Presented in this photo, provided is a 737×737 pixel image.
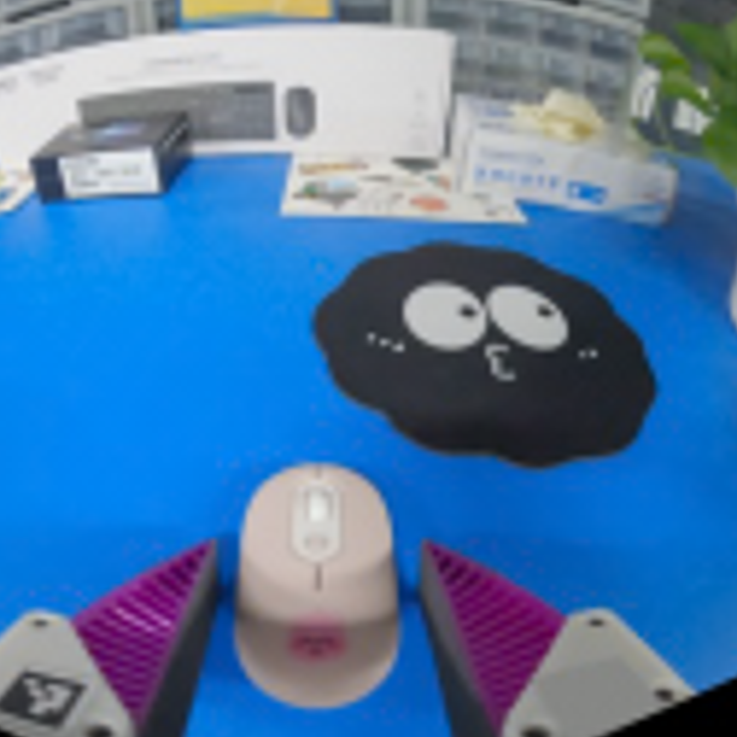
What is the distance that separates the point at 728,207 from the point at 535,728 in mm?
721

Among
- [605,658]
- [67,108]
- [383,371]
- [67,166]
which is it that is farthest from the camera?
[67,108]

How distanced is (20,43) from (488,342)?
2.096 ft

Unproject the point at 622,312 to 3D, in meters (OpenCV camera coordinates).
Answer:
(0.188, -0.039, 0.340)

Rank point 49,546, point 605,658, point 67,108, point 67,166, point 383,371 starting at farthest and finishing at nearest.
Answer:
point 67,108 > point 67,166 > point 383,371 > point 49,546 > point 605,658

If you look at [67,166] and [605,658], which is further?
[67,166]

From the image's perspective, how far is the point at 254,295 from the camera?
326mm

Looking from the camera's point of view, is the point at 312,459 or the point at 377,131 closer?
the point at 312,459

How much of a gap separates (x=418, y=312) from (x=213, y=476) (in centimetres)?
16.1

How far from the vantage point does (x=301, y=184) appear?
445mm

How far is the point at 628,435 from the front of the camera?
10.16 inches

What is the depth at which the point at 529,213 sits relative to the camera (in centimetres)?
43.7

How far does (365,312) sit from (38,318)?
22.5 cm

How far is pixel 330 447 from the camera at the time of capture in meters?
0.245

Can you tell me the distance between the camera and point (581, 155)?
410 millimetres

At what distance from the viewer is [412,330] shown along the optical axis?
306 mm

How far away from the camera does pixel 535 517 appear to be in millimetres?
223

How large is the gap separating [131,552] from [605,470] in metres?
0.231

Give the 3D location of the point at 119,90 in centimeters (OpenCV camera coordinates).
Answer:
(-25.4, -29.2, 43.2)

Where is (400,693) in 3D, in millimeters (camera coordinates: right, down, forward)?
(15, 122, 164)

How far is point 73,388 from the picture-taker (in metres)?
0.257

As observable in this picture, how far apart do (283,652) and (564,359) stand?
231 mm

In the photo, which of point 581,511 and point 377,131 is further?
point 377,131
